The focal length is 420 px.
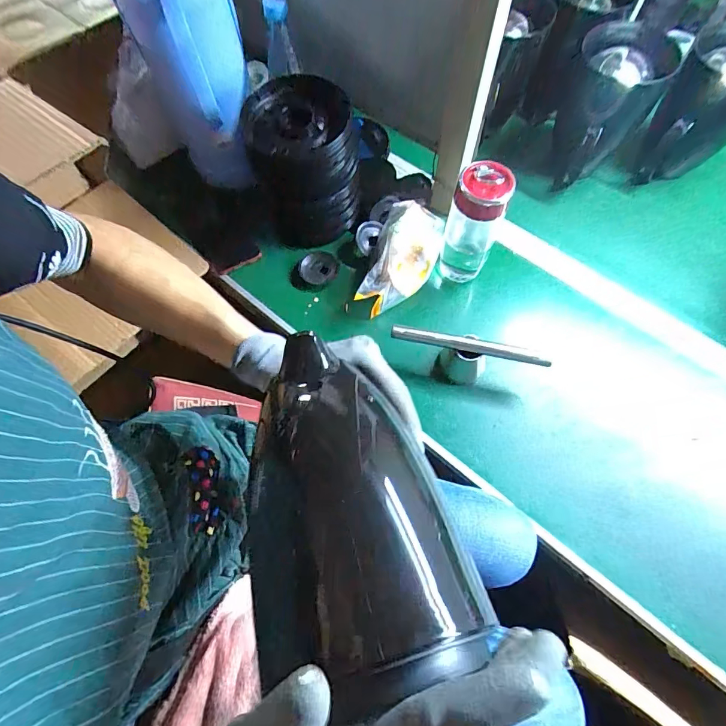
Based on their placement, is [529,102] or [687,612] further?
[529,102]

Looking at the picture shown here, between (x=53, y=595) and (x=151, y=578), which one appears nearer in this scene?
(x=53, y=595)

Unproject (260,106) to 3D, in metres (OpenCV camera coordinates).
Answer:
(-0.135, -0.336, 0.555)

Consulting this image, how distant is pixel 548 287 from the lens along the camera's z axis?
25.65 inches

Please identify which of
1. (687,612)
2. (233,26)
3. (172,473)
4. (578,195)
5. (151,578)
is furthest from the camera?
(578,195)

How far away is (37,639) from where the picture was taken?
21.8 centimetres

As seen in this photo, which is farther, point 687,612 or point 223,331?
point 687,612

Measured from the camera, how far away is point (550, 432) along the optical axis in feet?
1.825

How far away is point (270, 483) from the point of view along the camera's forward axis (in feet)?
1.238

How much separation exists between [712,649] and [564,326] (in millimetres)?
406

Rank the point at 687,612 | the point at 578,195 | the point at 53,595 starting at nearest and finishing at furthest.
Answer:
the point at 53,595, the point at 687,612, the point at 578,195

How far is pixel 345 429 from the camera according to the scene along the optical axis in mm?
350

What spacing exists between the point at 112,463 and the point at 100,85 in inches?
20.38

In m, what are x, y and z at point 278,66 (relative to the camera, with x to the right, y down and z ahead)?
(-0.140, -0.490, 0.700)

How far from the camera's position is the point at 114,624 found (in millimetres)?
270

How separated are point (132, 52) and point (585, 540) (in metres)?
0.847

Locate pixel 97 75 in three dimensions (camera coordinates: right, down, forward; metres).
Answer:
(-0.335, -0.364, 0.535)

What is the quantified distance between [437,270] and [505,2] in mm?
331

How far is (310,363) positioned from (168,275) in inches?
5.78

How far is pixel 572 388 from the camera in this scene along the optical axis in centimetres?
58.1

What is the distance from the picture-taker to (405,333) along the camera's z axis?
548 mm

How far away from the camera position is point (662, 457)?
0.543 metres

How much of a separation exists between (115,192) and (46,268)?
456 mm
